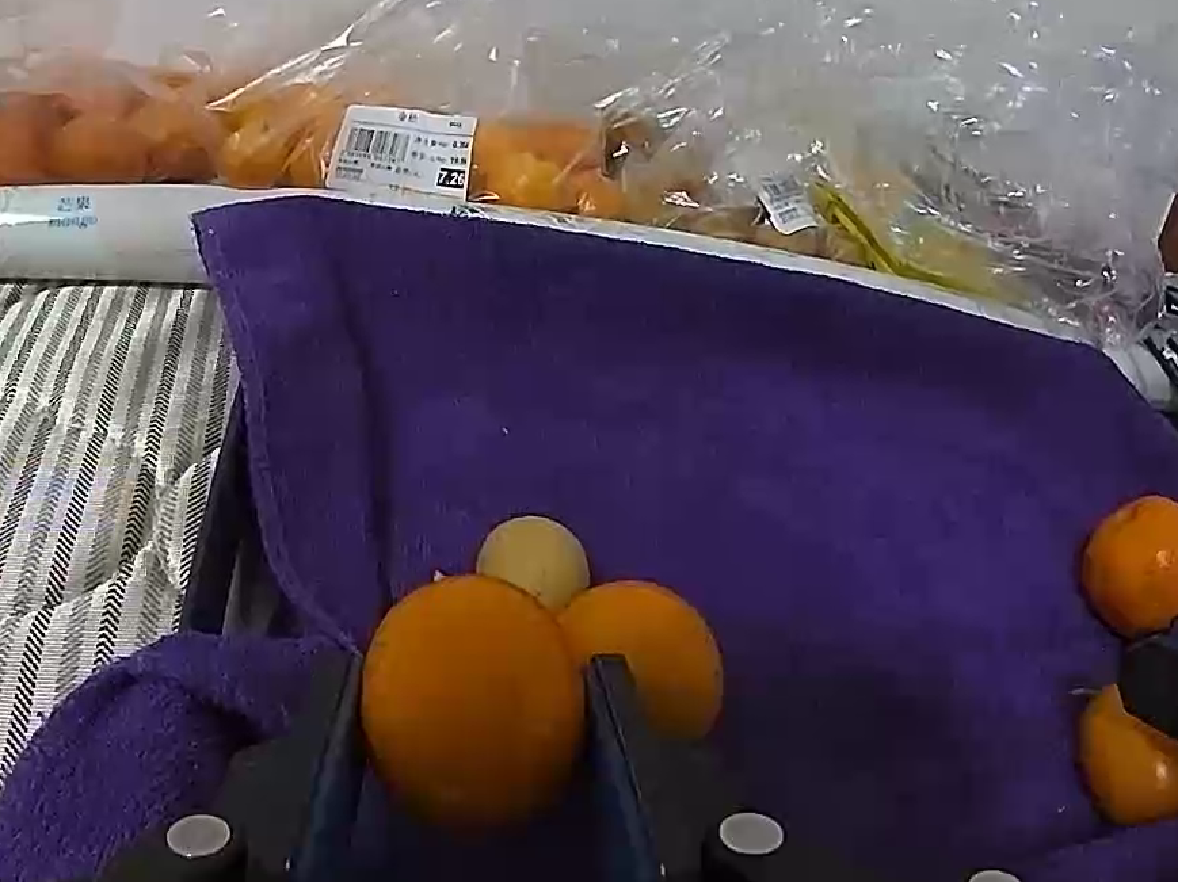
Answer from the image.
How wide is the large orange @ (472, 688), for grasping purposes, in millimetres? 29 mm
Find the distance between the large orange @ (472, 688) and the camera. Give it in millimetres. 102 mm
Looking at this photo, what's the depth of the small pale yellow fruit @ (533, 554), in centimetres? 16.4 cm
